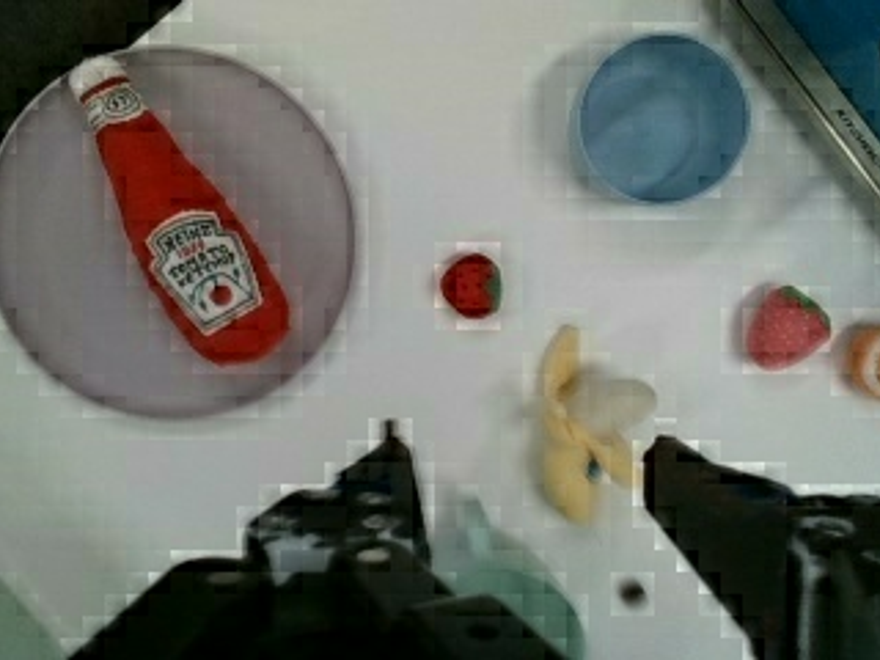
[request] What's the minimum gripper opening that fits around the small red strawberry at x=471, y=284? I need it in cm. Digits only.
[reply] 4.0
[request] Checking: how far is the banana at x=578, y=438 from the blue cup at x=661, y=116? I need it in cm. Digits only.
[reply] 23.0
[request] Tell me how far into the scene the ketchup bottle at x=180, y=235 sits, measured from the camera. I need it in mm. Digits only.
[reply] 523
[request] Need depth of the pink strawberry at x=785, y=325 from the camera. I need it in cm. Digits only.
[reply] 58.0
